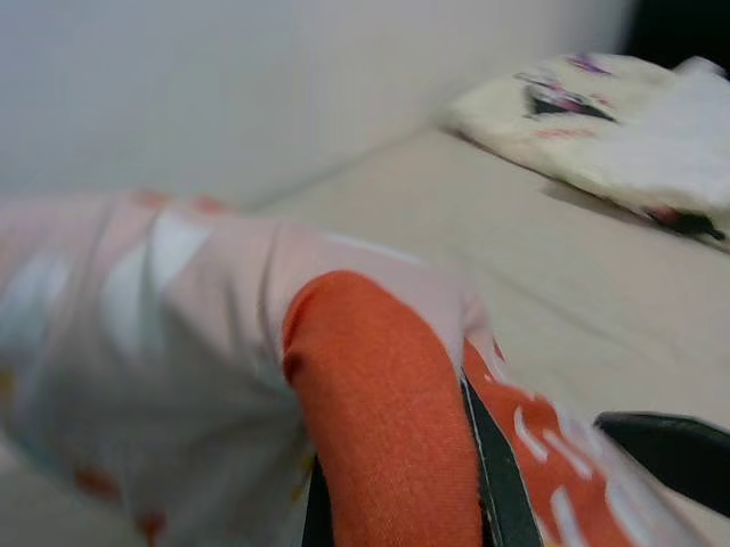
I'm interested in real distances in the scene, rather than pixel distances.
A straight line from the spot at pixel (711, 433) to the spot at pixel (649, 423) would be 21 millimetres long.
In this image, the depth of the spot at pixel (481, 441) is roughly 69 millimetres.
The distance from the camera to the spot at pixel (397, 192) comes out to 904 millimetres.
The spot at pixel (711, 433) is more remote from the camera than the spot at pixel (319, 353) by 116 millimetres.
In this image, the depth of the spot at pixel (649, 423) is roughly 194 millimetres.
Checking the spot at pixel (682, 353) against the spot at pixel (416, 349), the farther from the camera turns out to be the spot at pixel (682, 353).
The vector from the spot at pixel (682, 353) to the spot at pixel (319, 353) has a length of 704 millimetres.
